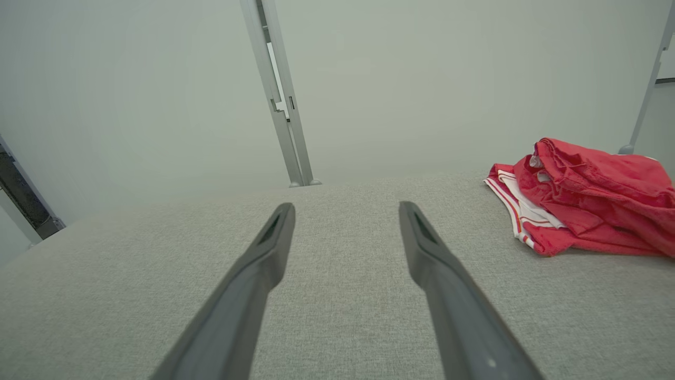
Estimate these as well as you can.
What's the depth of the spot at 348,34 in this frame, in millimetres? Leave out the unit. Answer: 647
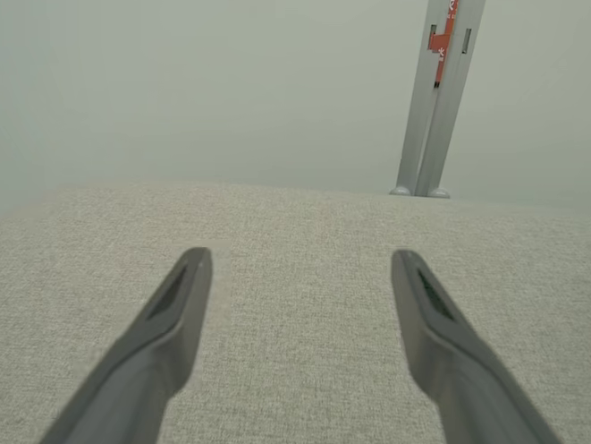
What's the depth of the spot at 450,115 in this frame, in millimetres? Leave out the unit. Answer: 716
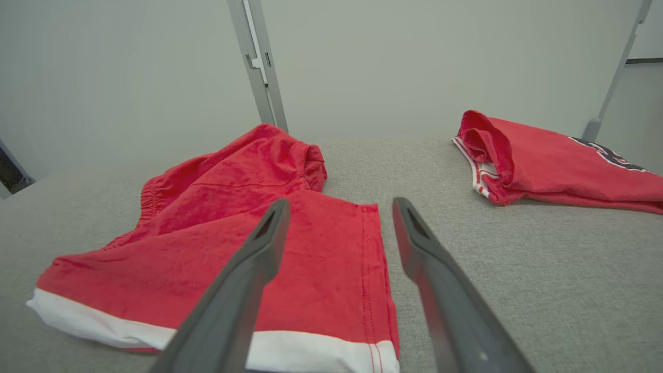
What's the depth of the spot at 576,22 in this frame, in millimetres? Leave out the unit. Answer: 608
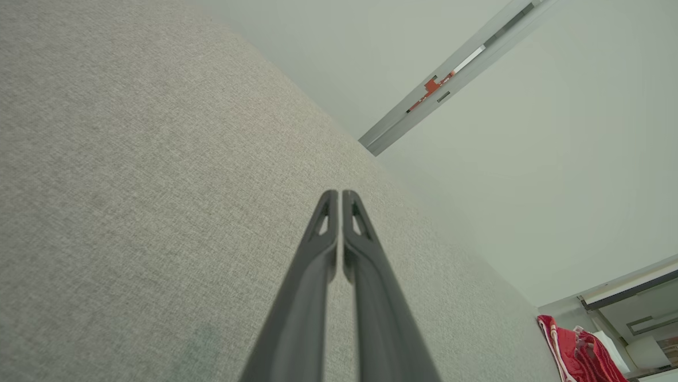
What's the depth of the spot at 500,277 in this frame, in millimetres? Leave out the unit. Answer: 565
